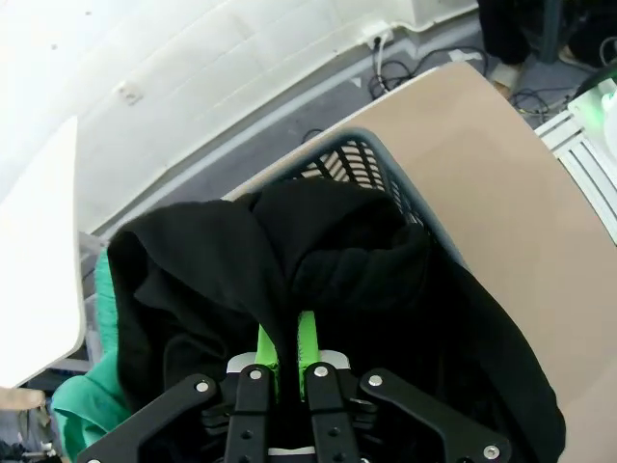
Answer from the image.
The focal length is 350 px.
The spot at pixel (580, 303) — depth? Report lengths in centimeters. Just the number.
25.9
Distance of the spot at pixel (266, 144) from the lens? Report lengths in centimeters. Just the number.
129.8
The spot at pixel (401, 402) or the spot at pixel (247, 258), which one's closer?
spot at pixel (401, 402)
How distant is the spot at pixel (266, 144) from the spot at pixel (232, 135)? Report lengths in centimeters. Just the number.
17.8
